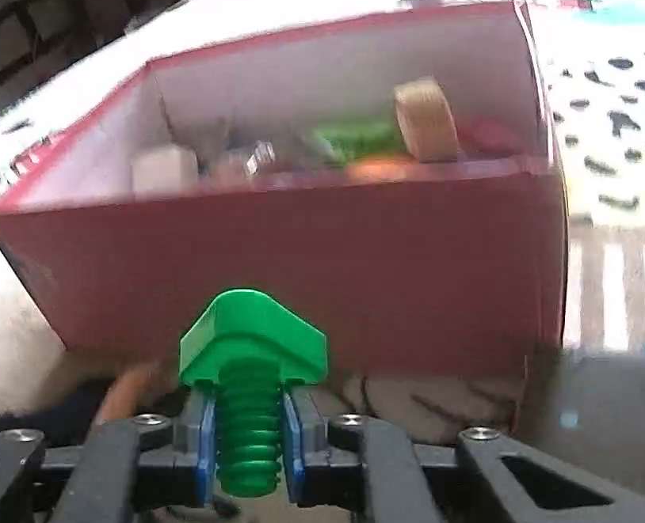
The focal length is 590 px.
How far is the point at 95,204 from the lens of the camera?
0.241 meters

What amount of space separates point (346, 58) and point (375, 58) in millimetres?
20

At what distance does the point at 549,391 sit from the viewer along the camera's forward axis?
0.207m

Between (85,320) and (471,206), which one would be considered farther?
(85,320)

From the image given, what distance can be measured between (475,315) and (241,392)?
0.438 ft

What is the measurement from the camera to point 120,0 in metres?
1.962

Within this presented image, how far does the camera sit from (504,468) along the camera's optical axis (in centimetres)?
7.9

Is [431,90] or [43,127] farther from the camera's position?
[43,127]

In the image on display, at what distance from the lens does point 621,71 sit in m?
0.445

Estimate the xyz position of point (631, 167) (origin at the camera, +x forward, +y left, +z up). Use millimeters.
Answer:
(346, -204, 60)

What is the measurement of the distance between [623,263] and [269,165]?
215 millimetres

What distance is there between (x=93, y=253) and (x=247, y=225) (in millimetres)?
88

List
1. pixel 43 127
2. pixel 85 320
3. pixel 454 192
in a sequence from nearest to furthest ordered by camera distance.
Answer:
pixel 454 192, pixel 85 320, pixel 43 127

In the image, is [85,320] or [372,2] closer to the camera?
[85,320]

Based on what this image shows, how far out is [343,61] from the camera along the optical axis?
378 millimetres

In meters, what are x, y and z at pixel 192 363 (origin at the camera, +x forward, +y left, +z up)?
(0.124, 0.028, -0.022)

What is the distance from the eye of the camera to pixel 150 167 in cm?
39.9

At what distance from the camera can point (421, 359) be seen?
0.838ft

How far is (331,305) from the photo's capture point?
0.804ft

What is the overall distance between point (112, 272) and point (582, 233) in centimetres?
25.2

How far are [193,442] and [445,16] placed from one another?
32.6 cm

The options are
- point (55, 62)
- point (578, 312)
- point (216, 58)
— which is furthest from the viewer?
point (55, 62)

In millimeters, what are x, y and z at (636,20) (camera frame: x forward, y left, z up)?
(524, -340, 249)
